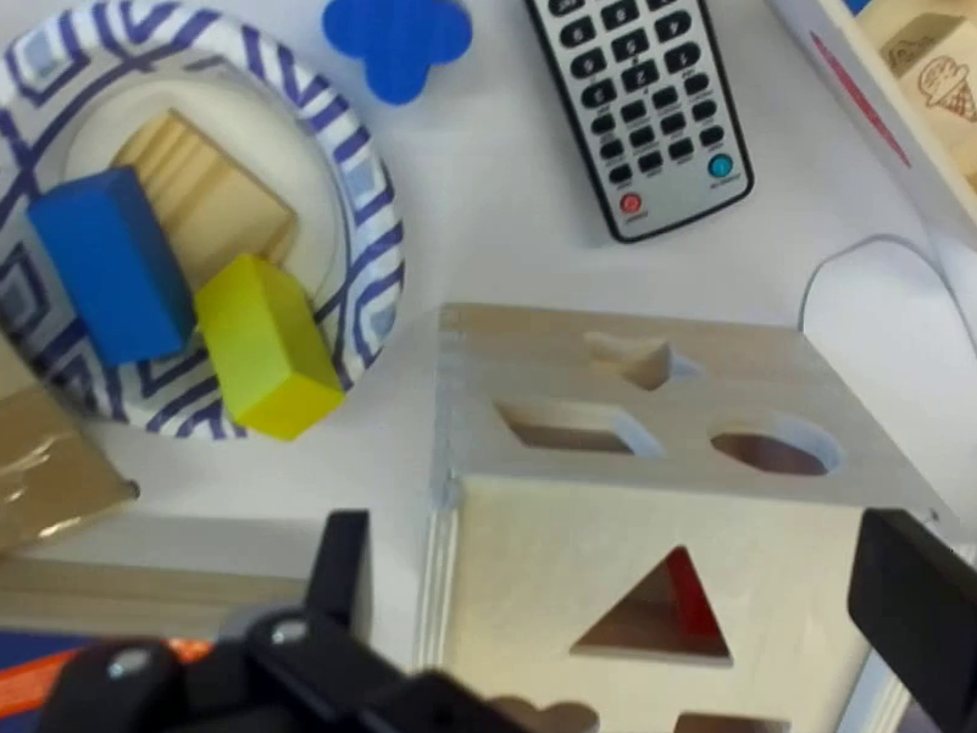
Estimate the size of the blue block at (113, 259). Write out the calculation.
Actual span ≈ 6.2 cm
Endpoints: (74, 181), (162, 357)
Apparent span = √((162 − 74)² + (357 − 181)²) = 197 px
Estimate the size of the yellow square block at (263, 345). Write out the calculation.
Actual span ≈ 6.5 cm
Endpoints: (232, 262), (298, 435)
Apparent span = √((298 − 232)² + (435 − 262)²) = 185 px
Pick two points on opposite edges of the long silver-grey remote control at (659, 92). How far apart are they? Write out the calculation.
Actual span ≈ 4.9 cm
Endpoints: (571, 125), (723, 69)
Apparent span = √((723 − 571)² + (125 − 69)²) = 162 px
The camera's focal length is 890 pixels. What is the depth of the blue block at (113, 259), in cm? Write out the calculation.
Depth = focal length × actual span / apparent span = 890 × 6.2 / 197 = 28.0 cm
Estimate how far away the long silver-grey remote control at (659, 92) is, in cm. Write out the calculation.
Depth = focal length × actual span / apparent span = 890 × 4.9 / 162 = 26.9 cm
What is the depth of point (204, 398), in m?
0.326
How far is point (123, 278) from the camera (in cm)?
29.4
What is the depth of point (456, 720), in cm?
9.2
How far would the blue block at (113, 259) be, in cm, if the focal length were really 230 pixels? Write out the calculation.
Depth = focal length × actual span / apparent span = 230 × 6.2 / 197 = 7.2 cm
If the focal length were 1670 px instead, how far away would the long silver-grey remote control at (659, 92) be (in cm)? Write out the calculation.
Depth = focal length × actual span / apparent span = 1670 × 4.9 / 162 = 50.5 cm
